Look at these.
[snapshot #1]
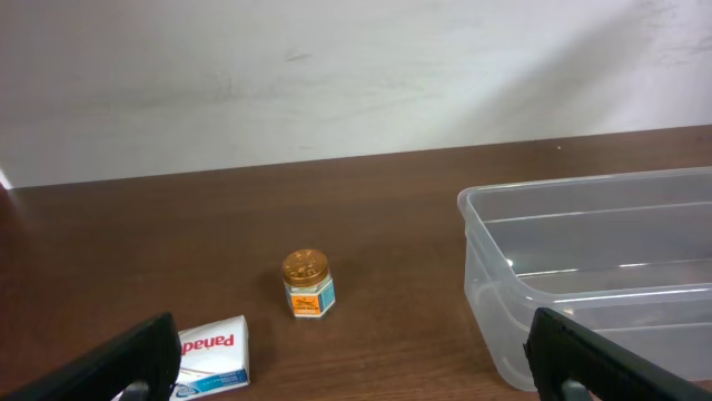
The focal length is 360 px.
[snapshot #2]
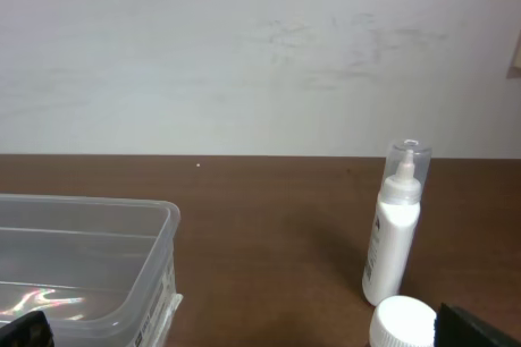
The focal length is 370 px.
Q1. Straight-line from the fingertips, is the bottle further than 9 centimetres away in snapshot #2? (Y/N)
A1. Y.

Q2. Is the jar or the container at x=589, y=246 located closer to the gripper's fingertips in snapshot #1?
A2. jar

